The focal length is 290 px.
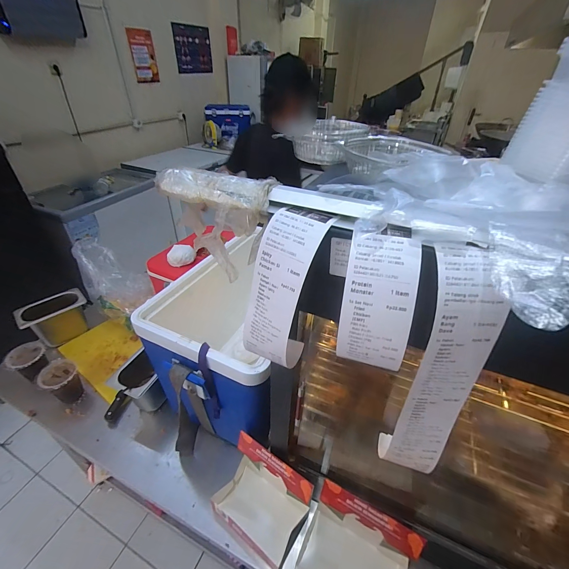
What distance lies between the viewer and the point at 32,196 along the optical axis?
1.497 m

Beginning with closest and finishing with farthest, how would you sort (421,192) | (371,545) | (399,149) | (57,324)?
(421,192)
(399,149)
(371,545)
(57,324)

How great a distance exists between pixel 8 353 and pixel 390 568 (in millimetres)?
1029

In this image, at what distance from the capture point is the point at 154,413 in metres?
0.770

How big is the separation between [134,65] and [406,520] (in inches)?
115.14

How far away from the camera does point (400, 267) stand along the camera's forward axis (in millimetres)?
233

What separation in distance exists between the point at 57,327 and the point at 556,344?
1.179 meters

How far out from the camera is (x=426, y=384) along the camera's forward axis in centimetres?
26.4

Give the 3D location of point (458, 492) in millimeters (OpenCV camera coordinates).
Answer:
(301, 359, 500)

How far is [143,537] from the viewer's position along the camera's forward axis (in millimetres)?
1135

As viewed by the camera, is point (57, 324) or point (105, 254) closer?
point (57, 324)

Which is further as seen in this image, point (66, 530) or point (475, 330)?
point (66, 530)

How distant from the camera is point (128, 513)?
1190mm

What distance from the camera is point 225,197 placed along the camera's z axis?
29.8 centimetres

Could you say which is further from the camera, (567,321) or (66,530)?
(66,530)

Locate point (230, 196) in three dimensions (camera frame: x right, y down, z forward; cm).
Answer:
(-5.5, -9.0, 29.6)

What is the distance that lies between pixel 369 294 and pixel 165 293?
0.541 metres

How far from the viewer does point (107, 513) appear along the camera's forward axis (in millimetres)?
1195

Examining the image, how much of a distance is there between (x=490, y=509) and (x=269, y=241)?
0.579m

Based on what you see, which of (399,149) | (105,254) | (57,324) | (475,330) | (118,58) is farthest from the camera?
(118,58)

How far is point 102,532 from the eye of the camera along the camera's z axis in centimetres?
114.6

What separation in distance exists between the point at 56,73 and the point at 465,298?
2.280 metres

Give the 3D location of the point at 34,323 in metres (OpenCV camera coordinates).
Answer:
(-0.720, 0.112, 0.835)
